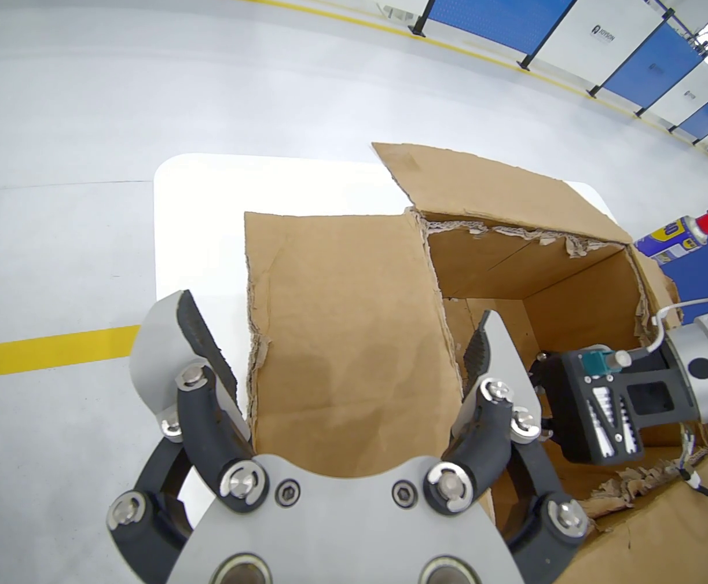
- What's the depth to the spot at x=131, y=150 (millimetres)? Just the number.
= 1082
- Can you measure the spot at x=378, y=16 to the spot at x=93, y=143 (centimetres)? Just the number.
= 251
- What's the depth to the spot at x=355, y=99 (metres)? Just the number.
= 1.70
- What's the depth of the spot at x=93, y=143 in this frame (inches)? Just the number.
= 41
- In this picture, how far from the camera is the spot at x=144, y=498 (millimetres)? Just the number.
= 62
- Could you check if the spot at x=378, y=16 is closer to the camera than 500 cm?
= yes
